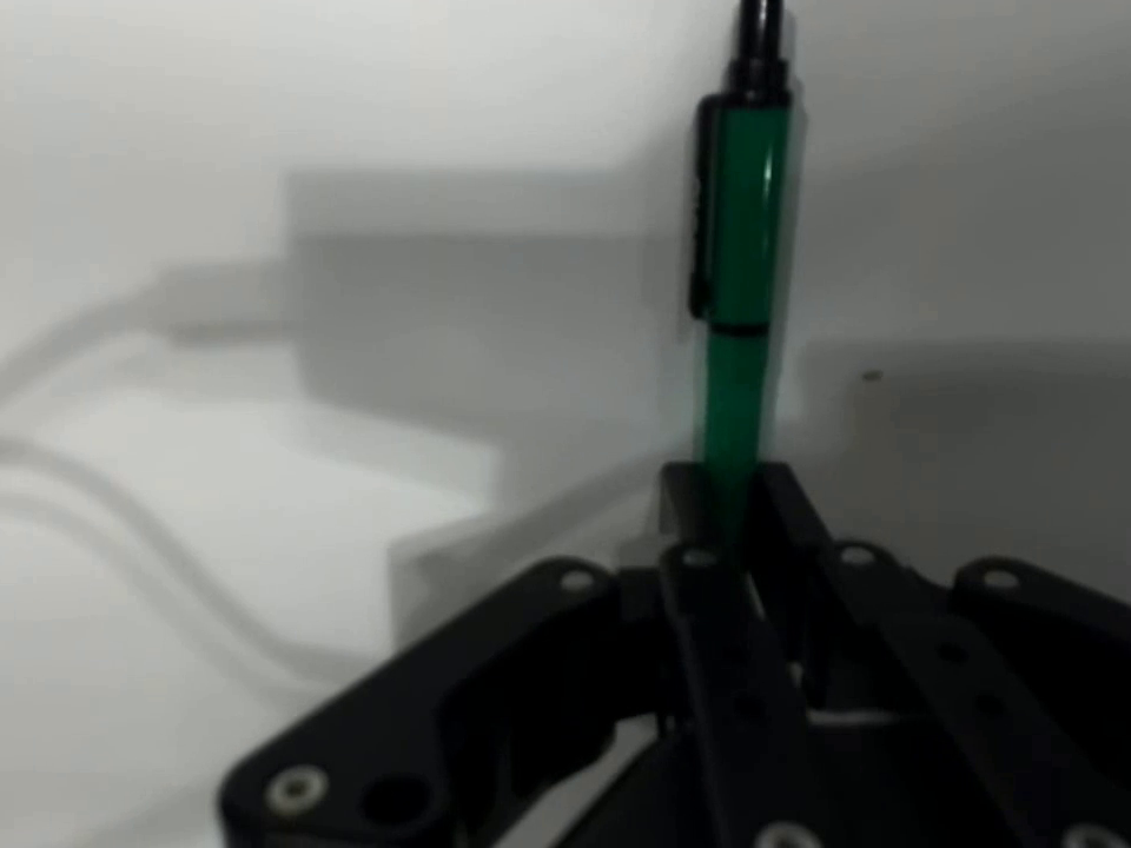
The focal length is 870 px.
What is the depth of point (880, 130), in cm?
14.8
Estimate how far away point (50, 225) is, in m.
0.153
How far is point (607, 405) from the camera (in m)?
0.165
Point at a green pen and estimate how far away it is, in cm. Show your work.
Location: (741, 113)
Edge pixels: (693, 270), (777, 275)
Span in the image = √((777 - 693)² + (275 - 270)²) = 84 px
Real span ≈ 1.4 cm
Distance = focal length · real span / span in the image = 870 · 1.4 / 84 = 14.5 cm
